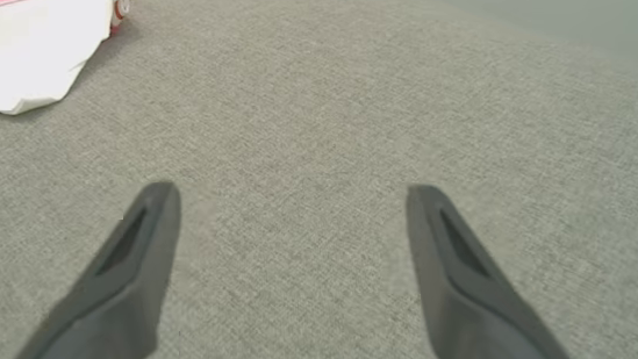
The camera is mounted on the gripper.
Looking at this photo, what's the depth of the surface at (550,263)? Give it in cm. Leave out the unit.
20.6
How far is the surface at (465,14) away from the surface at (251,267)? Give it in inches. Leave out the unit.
10.3
